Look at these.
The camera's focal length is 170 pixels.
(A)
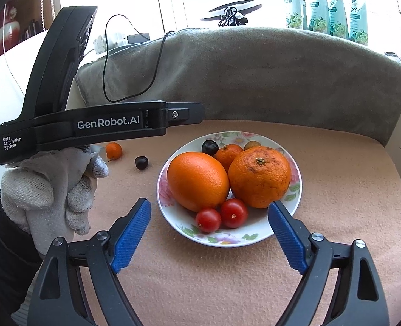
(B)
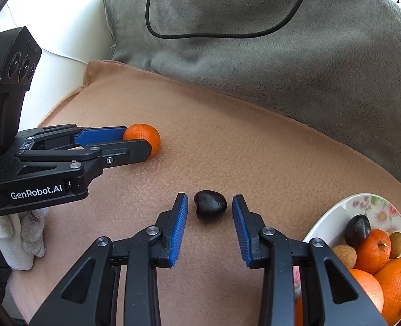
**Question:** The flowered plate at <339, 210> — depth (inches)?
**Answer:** 3.5

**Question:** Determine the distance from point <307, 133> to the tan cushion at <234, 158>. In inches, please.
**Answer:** 3.3

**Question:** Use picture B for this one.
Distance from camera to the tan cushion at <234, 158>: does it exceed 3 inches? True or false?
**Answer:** True

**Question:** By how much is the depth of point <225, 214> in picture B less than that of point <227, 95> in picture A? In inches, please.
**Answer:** 5.8

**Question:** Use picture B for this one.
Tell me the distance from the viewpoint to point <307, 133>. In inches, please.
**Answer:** 6.0

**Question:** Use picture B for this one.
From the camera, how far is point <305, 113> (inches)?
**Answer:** 5.5

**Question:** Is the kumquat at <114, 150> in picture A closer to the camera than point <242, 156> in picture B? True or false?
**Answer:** False

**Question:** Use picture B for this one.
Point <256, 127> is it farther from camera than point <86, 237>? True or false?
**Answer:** True

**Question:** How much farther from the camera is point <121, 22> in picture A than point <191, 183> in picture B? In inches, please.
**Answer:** 6.3

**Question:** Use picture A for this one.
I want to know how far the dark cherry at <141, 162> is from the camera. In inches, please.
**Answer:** 10.9

